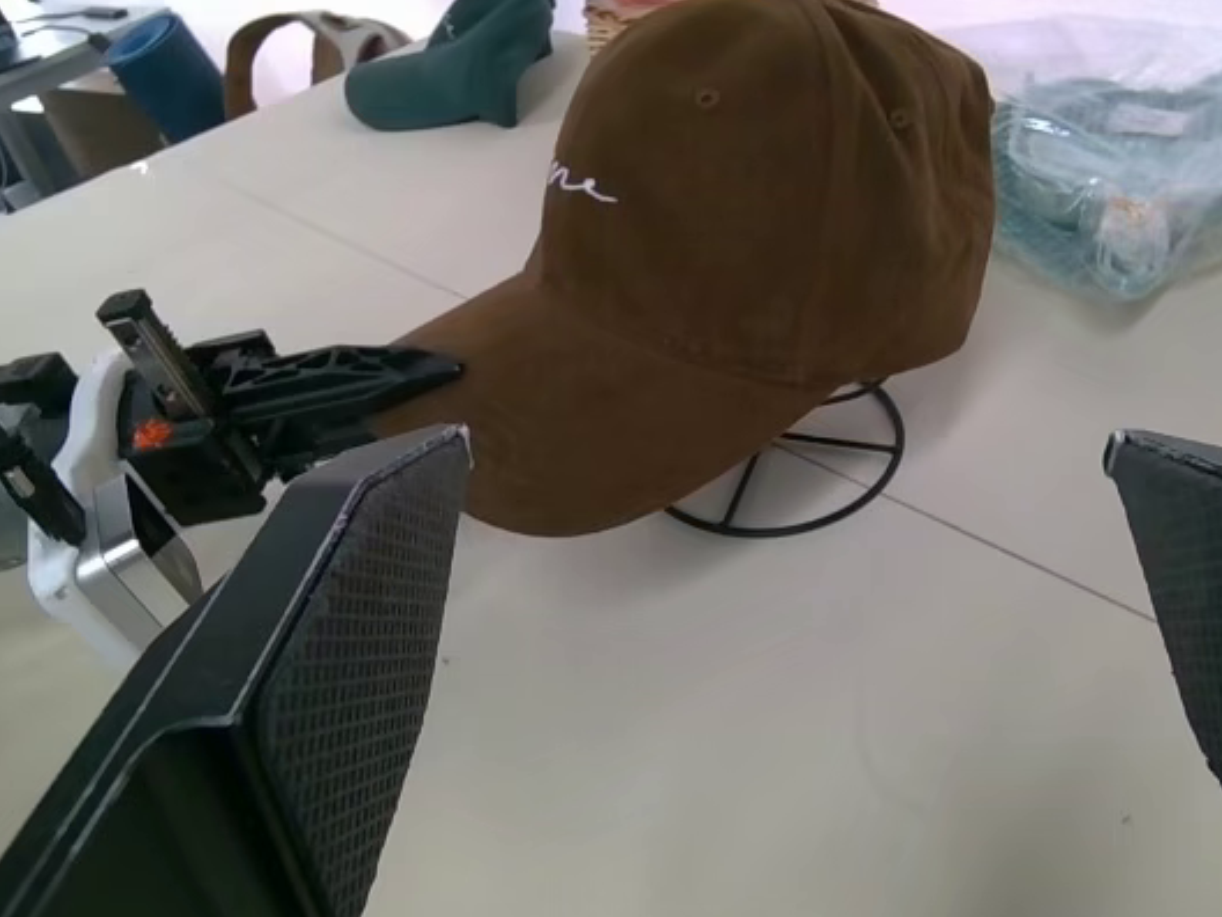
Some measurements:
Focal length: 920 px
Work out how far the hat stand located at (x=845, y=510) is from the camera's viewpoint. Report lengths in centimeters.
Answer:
I'd say 38.1 centimeters.
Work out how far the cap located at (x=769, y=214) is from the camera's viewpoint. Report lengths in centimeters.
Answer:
I'd say 29.0 centimeters.
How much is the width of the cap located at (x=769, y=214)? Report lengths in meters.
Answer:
About 0.127 meters, judging by the image.
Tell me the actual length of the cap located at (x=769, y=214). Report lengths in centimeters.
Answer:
21.0 centimeters.
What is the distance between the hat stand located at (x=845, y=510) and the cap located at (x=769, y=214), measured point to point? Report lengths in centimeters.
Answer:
Approximately 14.6 centimeters.
